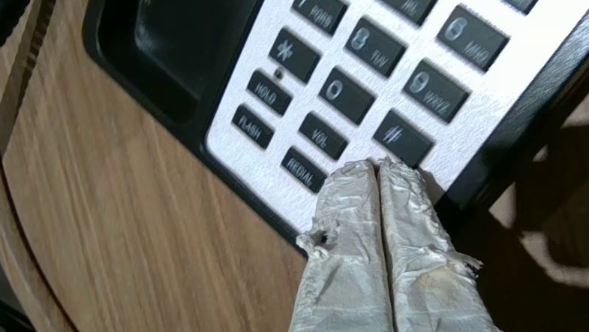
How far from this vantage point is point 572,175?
13.3 centimetres

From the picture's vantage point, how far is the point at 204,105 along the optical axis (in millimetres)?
158

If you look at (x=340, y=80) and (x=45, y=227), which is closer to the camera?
(x=340, y=80)

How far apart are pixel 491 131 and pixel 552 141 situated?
0.038 m

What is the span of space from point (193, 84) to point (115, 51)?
32 mm

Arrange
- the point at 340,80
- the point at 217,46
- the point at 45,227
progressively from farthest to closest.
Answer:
the point at 45,227
the point at 217,46
the point at 340,80

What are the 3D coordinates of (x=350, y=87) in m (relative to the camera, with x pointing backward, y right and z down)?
(-0.127, 0.015, -0.020)

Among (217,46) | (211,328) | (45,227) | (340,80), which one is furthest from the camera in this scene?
(45,227)

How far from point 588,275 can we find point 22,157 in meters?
0.253

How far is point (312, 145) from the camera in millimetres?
137

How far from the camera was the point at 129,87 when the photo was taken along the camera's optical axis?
17.5 centimetres

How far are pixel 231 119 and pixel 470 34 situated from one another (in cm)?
7.4

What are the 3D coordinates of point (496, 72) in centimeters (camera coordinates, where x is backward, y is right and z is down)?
(-10.7, 4.6, -2.1)

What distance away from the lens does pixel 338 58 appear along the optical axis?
128 mm

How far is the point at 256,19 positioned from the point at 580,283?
0.400 ft

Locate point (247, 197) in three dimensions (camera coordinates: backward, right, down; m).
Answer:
(-0.154, -0.014, 0.010)

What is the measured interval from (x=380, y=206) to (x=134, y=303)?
6.19 inches

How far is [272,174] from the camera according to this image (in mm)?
147

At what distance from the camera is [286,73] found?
138 mm

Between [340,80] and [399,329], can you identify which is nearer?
[399,329]

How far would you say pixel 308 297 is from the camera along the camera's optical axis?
81 millimetres

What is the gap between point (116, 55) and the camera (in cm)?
18.0
